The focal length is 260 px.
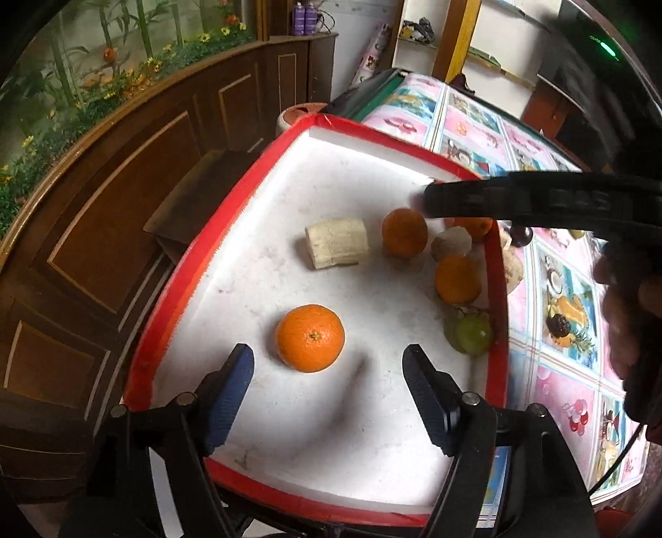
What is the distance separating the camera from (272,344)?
140 mm

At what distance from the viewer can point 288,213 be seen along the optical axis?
187mm

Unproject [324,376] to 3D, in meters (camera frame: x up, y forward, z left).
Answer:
(-0.054, 0.134, 0.002)

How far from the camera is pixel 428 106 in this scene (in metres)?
0.335

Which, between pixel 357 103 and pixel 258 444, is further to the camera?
pixel 357 103

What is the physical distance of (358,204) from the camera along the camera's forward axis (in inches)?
7.84

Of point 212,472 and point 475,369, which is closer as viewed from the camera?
point 212,472

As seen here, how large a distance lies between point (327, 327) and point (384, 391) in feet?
0.176

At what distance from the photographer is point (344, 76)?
50.18 inches

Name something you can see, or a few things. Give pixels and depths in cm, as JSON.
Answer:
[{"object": "red-rimmed tray", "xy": [173, 298], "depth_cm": 12.4}]

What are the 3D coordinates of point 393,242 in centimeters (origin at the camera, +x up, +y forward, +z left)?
(2.4, 16.1, -4.2)

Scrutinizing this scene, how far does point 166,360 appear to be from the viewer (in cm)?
12.2

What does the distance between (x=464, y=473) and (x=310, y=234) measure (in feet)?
0.450

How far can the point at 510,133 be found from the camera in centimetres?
37.6

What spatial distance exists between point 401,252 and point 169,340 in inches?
6.10

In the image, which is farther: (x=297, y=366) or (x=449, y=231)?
(x=449, y=231)

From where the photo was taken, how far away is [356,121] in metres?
0.292

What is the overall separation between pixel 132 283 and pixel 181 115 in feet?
1.964
